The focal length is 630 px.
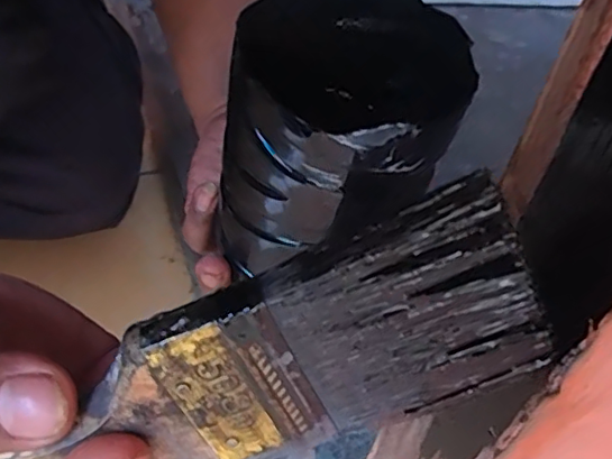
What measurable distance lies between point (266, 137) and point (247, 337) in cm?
12.2

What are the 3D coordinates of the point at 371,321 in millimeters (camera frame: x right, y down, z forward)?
(12, 17, 119)

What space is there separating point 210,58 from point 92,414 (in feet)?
0.87

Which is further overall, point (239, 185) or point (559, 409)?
point (239, 185)

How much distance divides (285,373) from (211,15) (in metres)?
0.28

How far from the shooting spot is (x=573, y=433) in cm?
12.8

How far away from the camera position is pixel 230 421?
5.10 inches

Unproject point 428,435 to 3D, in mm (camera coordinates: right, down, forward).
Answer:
(34, 59, 181)

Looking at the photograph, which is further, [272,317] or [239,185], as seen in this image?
[239,185]

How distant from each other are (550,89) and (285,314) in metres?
0.07

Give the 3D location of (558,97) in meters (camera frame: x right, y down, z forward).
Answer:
(0.045, -0.024, 0.127)

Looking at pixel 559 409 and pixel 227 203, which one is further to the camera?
pixel 227 203

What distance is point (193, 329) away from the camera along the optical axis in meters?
0.12

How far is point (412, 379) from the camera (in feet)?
0.41

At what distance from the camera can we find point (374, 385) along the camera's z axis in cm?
12.7

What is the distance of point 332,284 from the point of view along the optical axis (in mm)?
115

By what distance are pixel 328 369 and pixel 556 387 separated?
0.150ft

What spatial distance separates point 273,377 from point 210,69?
10.55 inches

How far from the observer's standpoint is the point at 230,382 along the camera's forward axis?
0.406ft

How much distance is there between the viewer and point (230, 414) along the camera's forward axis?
128mm

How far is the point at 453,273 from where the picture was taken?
0.12 meters
